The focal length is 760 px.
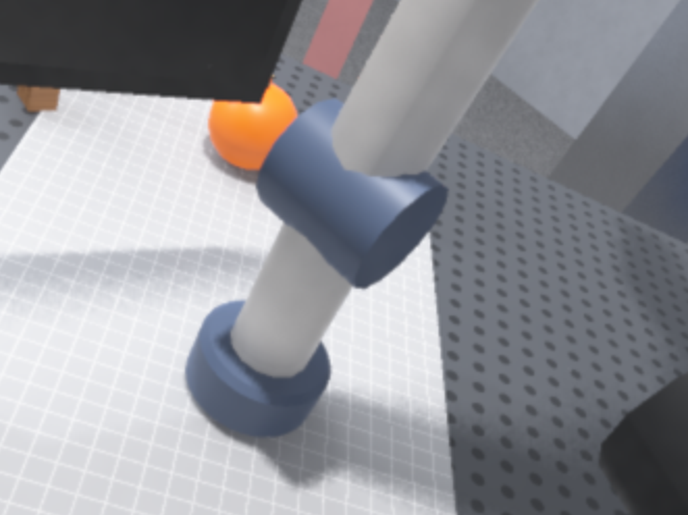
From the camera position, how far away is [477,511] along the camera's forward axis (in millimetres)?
419

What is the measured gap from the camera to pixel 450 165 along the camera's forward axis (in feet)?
2.394

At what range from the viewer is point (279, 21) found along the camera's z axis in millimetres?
393

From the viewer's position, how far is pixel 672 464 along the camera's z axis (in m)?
0.274

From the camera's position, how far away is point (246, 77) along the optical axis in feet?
1.330

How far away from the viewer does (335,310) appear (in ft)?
1.190

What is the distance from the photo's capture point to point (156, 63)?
1.218 ft

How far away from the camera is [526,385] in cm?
52.7
